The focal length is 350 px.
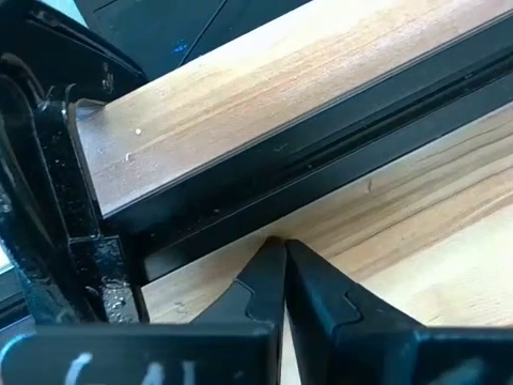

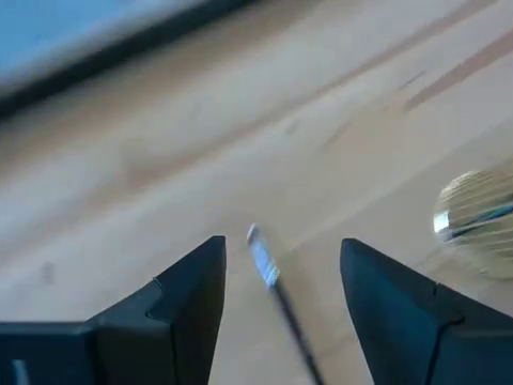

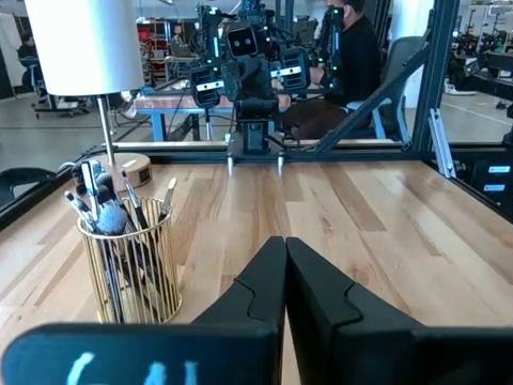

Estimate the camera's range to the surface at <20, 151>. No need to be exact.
335 cm
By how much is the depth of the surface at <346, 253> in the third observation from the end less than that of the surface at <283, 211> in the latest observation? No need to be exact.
44 cm
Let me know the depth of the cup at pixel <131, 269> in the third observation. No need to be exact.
29 cm
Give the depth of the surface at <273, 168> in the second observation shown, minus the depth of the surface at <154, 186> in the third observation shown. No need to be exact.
-38 cm
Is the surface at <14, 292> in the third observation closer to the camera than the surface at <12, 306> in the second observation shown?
no
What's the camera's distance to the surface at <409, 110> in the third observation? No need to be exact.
82 cm
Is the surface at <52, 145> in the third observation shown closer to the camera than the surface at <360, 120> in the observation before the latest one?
no
